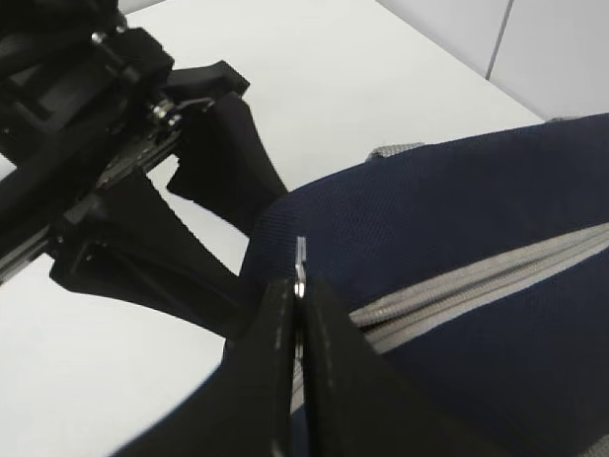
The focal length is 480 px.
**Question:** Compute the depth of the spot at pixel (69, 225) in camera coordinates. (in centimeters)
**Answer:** Around 16.4 centimeters

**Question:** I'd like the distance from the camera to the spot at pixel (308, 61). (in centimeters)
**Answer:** Around 62.7 centimeters

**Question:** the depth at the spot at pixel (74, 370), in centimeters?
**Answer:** Around 40.2 centimeters

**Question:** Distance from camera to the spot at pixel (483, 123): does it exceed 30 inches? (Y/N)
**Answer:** N

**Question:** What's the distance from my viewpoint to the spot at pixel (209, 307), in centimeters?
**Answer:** Around 17.1 centimeters

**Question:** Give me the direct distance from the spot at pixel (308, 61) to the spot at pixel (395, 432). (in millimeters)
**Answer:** Around 615 millimeters

